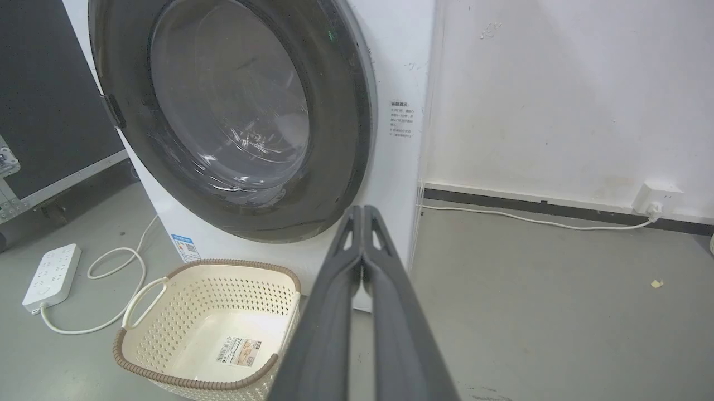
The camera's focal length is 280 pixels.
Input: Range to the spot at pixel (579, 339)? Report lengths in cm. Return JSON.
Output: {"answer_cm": 57.6}
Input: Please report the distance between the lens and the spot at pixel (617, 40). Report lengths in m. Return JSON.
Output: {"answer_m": 0.641}
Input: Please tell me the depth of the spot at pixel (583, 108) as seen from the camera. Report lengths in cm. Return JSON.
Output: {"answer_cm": 73.7}
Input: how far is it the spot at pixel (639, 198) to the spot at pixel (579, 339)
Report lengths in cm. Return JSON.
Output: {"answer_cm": 56.2}
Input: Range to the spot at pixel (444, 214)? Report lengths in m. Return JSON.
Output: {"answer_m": 0.968}
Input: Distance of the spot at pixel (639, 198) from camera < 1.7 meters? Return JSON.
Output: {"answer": true}
